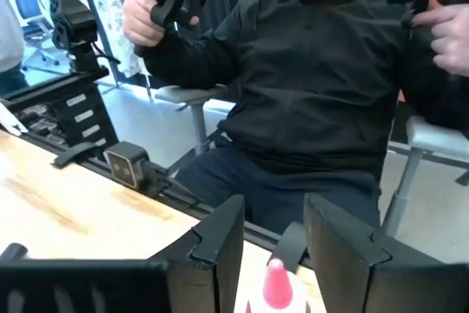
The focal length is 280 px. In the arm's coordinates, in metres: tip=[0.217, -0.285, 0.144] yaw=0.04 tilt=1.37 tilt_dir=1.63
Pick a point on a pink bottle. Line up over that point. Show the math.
Pink bottle: pixel (280, 296)
Where the gripper would land: (279, 264)
Gap right in the picture ≈ 0.000 m
Gap up in the picture ≈ -0.009 m
Picture right, in the arm's axes = (cos(yaw), sin(yaw)) = (cos(0.04), sin(0.04)) = (0.999, 0.040)
Picture up, in the arm's axes = (-sin(yaw), cos(yaw)) = (-0.040, 0.999)
Move = gap right × picture right + gap up × picture up = 0.000 × (0.999, 0.040) + (-0.009) × (-0.040, 0.999) = (0.000, -0.009) m
Goal = tip + move = (0.217, -0.285) + (0.000, -0.009) = (0.217, -0.294) m
Distance to move = √(0.000² + (-0.009)²) = 0.009 m
Lined up already (within 0.02 m)? 0.009 < 0.02, so yes
